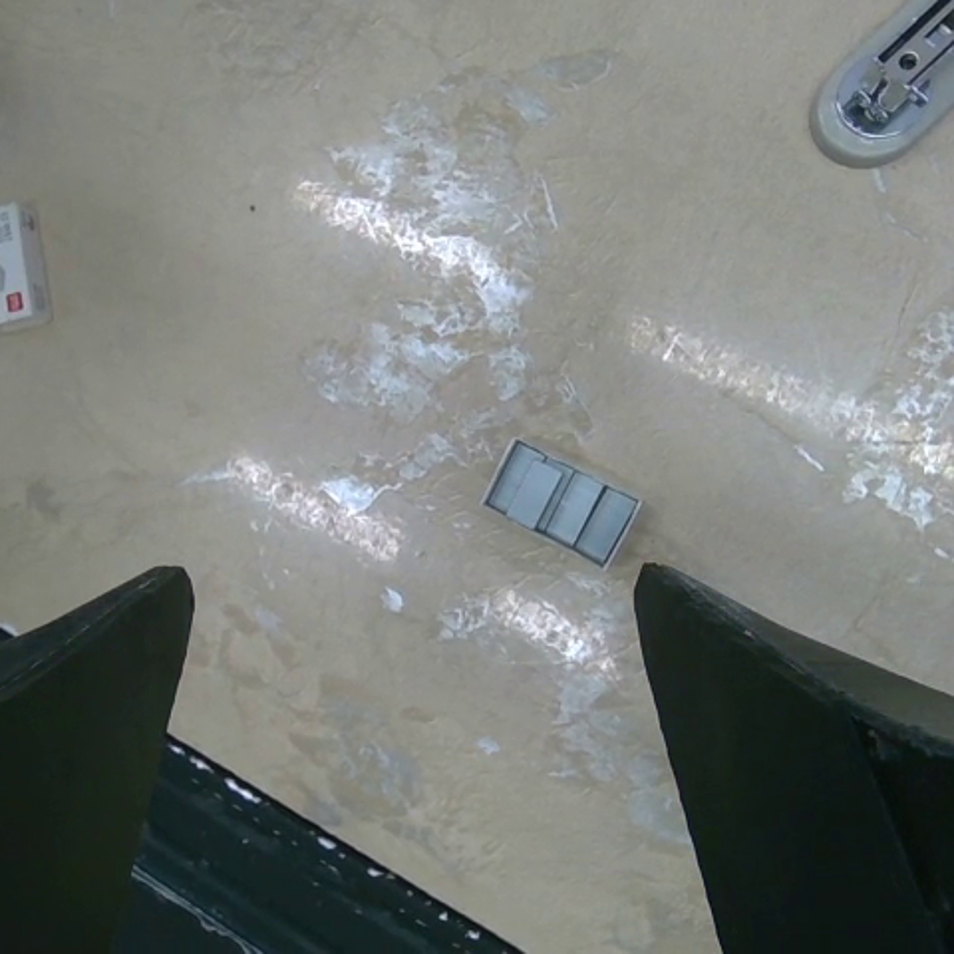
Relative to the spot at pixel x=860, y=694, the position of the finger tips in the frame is higher.
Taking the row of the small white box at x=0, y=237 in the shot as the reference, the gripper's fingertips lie below it.
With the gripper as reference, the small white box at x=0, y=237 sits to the left.
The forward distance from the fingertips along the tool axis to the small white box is 24.8 cm.
